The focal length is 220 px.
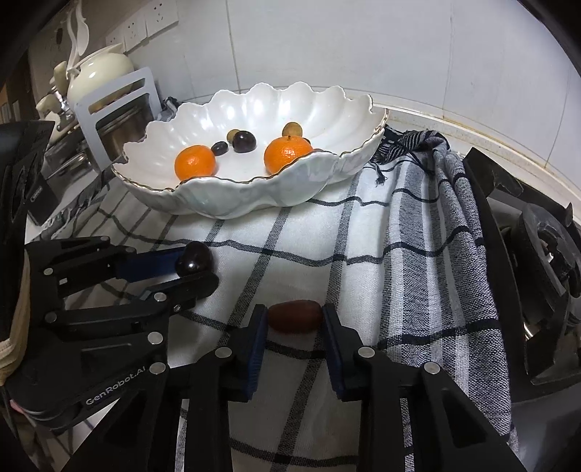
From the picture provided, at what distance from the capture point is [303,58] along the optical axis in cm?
24.7

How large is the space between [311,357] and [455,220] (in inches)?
4.97

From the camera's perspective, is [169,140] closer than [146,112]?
Yes

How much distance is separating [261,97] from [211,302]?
30.3cm

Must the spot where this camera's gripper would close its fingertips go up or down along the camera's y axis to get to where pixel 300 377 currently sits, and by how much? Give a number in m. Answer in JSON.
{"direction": "down", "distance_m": 0.032}

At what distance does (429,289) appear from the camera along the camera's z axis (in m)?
0.124

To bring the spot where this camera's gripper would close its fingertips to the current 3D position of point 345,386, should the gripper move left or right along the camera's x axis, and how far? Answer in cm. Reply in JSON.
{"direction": "right", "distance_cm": 1.7}

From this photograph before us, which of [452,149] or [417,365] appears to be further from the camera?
[452,149]

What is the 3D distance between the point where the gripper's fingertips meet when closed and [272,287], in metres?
0.024

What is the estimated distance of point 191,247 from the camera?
0.462ft

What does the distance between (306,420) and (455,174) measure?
0.664ft

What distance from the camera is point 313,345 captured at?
0.116 meters

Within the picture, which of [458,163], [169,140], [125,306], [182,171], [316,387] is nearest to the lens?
[125,306]

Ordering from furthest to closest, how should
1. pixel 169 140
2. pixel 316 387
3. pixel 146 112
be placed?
pixel 146 112, pixel 169 140, pixel 316 387

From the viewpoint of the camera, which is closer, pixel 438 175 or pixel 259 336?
pixel 259 336

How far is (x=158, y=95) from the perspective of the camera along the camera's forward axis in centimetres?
33.9

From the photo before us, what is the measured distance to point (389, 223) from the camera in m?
0.153

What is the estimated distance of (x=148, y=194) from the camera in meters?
0.121

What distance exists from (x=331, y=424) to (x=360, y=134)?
0.806 ft

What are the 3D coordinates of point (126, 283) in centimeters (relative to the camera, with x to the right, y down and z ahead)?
(-14.2, 2.9, 14.9)

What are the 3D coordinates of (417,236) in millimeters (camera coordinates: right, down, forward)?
(92, -10, 149)

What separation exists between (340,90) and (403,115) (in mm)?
104

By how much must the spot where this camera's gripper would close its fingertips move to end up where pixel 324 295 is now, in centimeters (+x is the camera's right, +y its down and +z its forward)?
(1.7, -0.8, 0.6)

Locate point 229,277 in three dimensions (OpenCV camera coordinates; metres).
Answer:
(-0.045, 0.020, 0.150)

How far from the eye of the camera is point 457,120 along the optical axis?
0.774 ft

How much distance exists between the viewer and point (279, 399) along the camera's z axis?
0.326 feet

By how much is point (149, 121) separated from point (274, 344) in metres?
0.489
